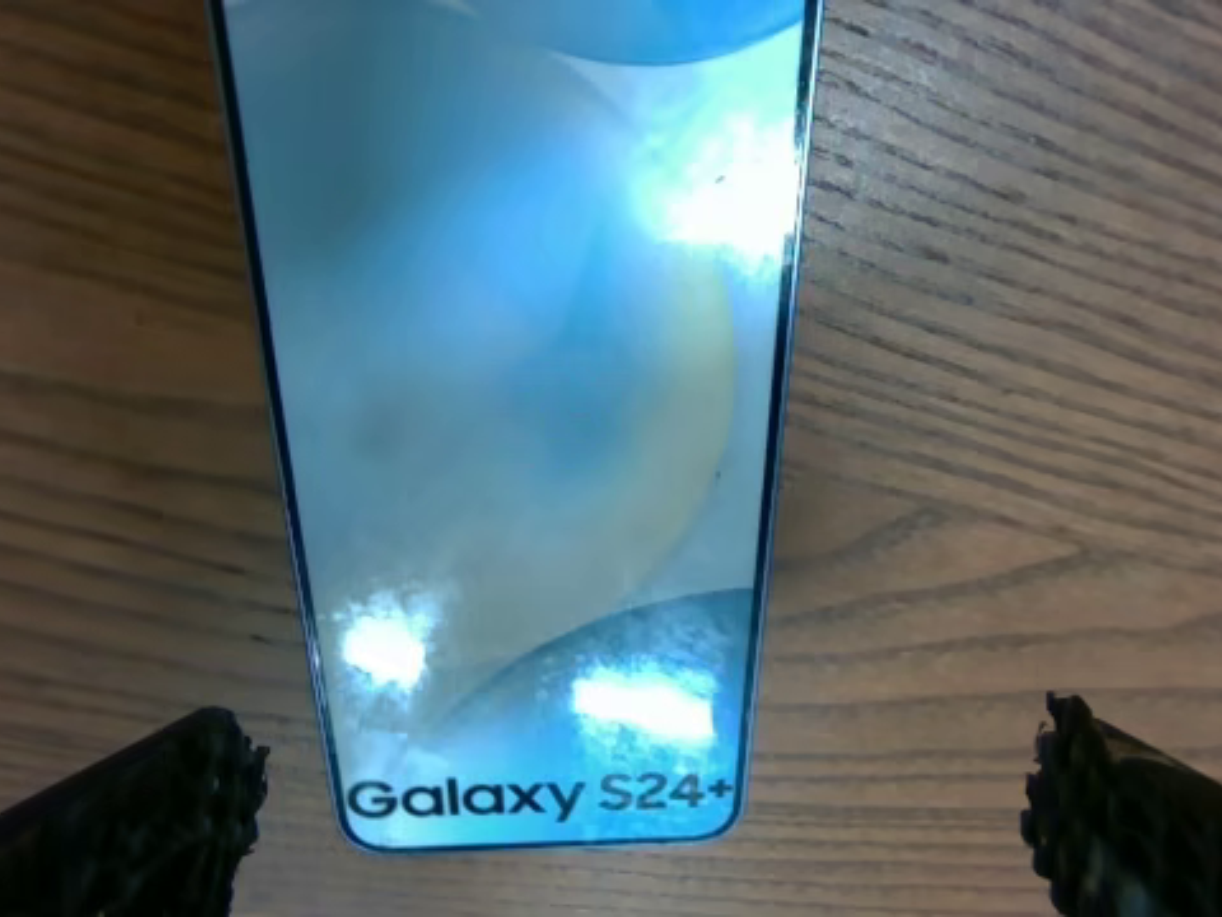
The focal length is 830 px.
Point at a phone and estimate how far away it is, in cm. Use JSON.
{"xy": [518, 161], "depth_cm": 10.5}
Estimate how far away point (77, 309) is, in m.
0.12
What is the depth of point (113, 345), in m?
0.12
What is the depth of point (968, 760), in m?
0.17
